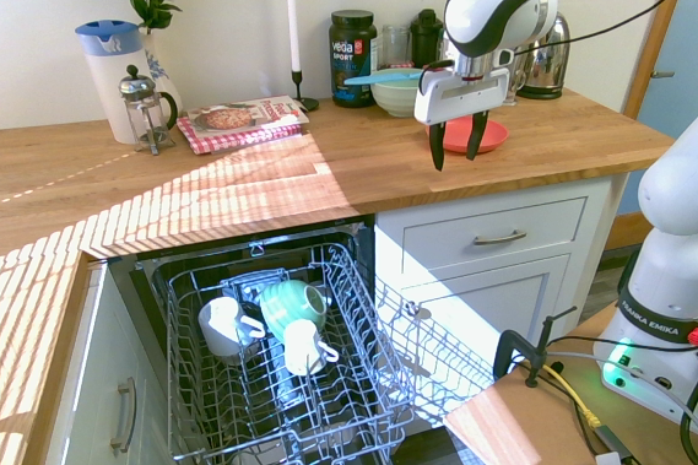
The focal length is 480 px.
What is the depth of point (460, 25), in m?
0.632
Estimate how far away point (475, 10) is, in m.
0.613
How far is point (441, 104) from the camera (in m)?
0.795
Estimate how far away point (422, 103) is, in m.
0.786
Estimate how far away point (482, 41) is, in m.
0.631
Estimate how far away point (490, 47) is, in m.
0.638
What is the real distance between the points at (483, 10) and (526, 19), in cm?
7.9
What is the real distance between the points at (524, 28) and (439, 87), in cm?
15.9
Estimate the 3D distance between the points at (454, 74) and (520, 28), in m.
0.148
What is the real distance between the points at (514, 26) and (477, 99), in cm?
20.4
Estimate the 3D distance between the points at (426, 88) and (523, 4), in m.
0.212
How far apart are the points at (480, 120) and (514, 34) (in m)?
0.234
